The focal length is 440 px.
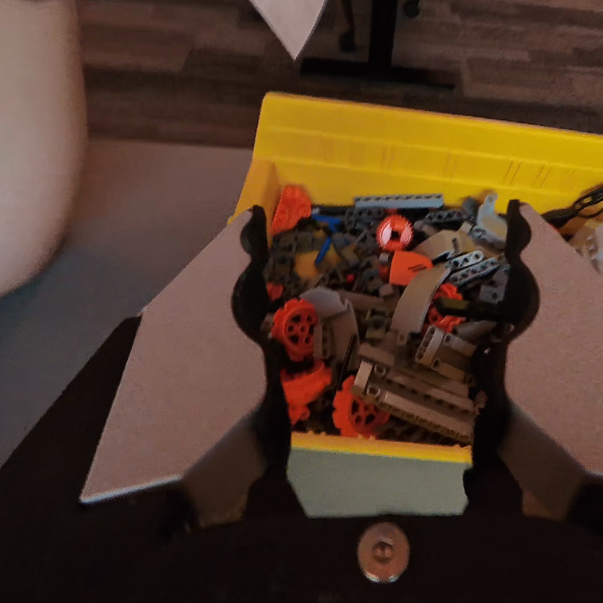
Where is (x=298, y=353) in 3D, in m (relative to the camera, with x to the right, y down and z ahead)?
(0.003, 0.030, 0.293)

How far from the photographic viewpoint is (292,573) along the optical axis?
0.054 meters

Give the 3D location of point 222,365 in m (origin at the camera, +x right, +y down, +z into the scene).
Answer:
(-0.012, 0.010, 0.085)

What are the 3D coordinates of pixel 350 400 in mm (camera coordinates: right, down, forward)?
(33, 54, 265)

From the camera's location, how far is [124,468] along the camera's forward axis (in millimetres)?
73

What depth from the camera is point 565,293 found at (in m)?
0.085

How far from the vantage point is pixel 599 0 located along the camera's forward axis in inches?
66.50

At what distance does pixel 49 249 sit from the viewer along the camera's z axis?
1.055ft

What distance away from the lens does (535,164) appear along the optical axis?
0.282 m

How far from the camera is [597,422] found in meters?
0.063

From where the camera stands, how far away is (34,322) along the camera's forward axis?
344 mm

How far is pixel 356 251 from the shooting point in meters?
0.341
